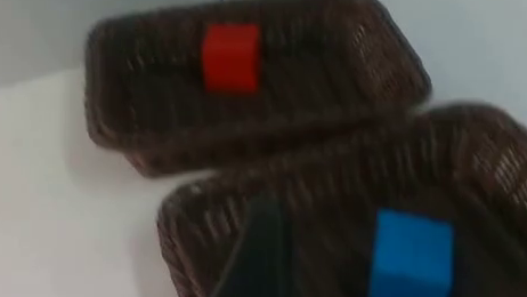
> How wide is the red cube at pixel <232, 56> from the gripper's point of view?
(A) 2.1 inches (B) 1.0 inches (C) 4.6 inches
(A)
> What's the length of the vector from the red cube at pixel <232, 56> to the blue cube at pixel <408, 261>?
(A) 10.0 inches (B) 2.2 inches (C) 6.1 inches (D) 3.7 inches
(A)
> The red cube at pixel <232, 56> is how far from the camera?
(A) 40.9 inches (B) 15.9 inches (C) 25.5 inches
(C)
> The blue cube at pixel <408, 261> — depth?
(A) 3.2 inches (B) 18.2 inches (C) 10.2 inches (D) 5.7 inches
(B)
